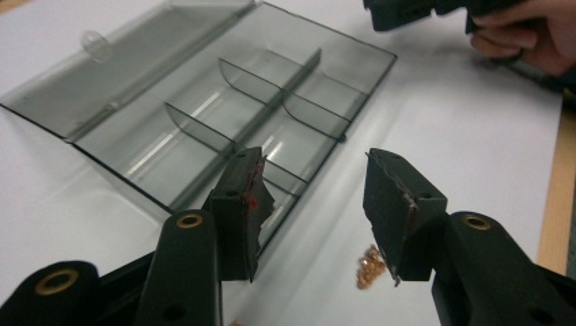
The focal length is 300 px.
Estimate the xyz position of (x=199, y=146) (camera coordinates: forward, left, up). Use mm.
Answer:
(215, 65, 13)

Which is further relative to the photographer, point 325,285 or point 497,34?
point 497,34

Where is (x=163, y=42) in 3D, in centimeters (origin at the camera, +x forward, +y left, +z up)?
(28.3, 12.0, 11.6)

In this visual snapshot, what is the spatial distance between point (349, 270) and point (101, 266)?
0.144 metres

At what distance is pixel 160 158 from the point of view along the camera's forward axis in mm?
209

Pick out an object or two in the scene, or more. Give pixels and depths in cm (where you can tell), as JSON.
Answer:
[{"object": "white table", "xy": [461, 128], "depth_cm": 24.0}, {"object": "clear smoky compartment box", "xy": [224, 116]}]

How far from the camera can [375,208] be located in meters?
0.090

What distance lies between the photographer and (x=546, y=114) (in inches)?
10.00

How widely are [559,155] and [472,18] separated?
12.7cm

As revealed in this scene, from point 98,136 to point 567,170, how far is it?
32.8 cm

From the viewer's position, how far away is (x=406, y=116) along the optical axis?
0.244 meters

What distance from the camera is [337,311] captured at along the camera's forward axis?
16.1 cm

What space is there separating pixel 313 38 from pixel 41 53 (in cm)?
24.7

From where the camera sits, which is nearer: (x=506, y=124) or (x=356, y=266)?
(x=356, y=266)

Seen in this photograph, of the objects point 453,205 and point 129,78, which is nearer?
point 453,205

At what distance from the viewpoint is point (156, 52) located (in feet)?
0.901

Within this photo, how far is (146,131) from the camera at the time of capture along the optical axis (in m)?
0.211

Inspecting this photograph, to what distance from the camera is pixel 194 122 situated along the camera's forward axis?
200 millimetres
